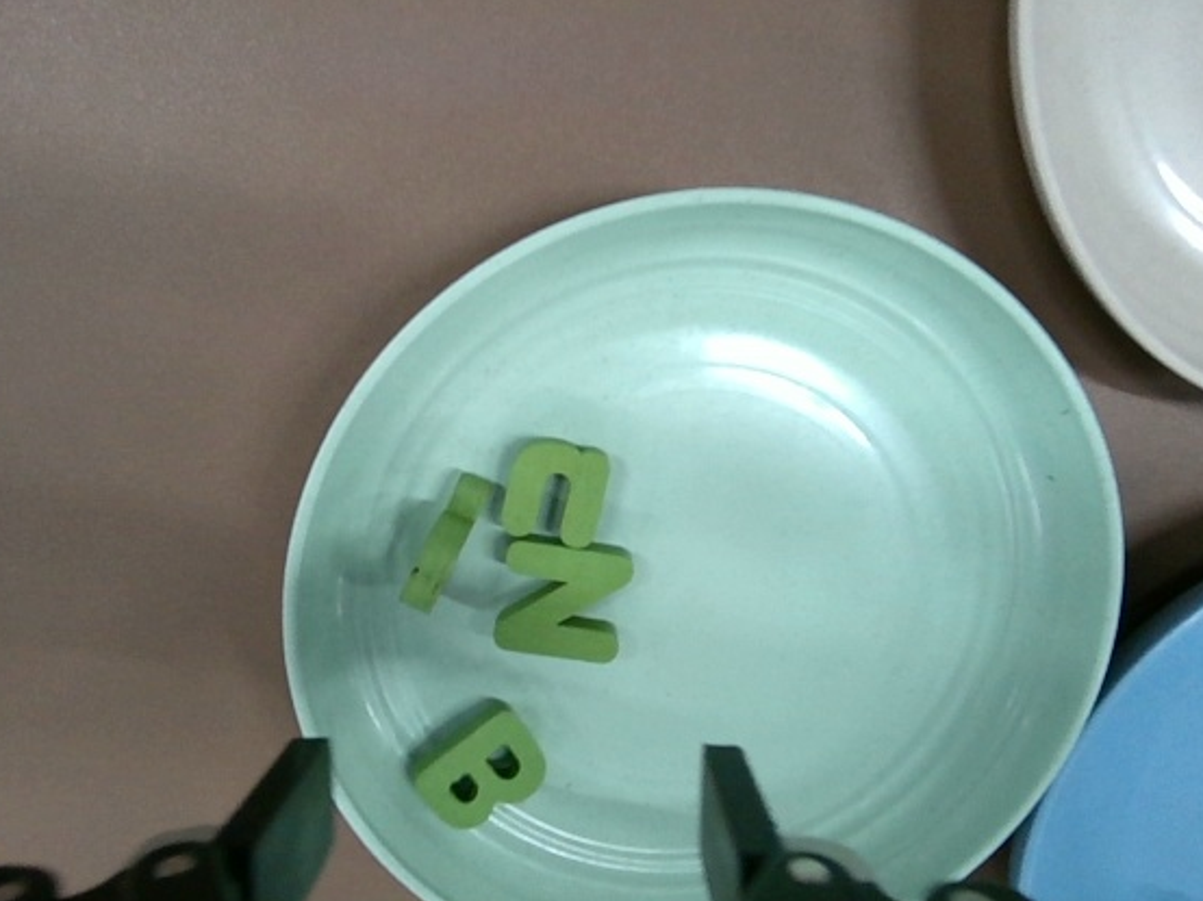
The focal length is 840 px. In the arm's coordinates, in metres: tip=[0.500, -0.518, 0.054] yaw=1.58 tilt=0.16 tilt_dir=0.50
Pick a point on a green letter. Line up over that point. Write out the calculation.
Green letter: at (541, 624)
Going straight down, the gripper lands at: (512, 681)
Offset right in the picture ≈ 0.007 m
Offset up in the picture ≈ 0.019 m
Picture right, in the arm's axes = (cos(yaw), sin(yaw)) = (cos(1.58), sin(1.58)) = (-0.009, 1.000)
Picture up, in the arm's axes = (-sin(yaw), cos(yaw)) = (-1.000, -0.009)
Move = offset right · picture right + offset up · picture up = 0.007 · (-0.009, 1.000) + 0.019 · (-1.000, -0.009) = (-0.019, 0.007) m
Target = tip + move = (0.500, -0.518) + (-0.019, 0.007) = (0.481, -0.511) m
Length of the move = √((-0.019)² + 0.007²) = 0.02025 m
Already lined up (within 0.02 m)? 0.02025 ≥ 0.02, so no
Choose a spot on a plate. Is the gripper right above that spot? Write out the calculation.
Plate: at (858, 506)
Going straight down, the gripper lands at: (512, 681)
Offset right in the picture ≈ 0.087 m
Offset up in the picture ≈ 0.043 m
Picture right, in the arm's axes = (cos(yaw), sin(yaw)) = (cos(1.58), sin(1.58)) = (-0.009, 1.000)
Picture up, in the arm's axes = (-sin(yaw), cos(yaw)) = (-1.000, -0.009)
Move = offset right · picture right + offset up · picture up = 0.087 · (-0.009, 1.000) + 0.043 · (-1.000, -0.009) = (-0.044, 0.087) m
Target = tip + move = (0.500, -0.518) + (-0.044, 0.087) = (0.456, -0.431) m
Length of the move = √((-0.044)² + 0.087²) = 0.097 m
Lined up (within 0.02 m)? 0.097 ≥ 0.02, so no
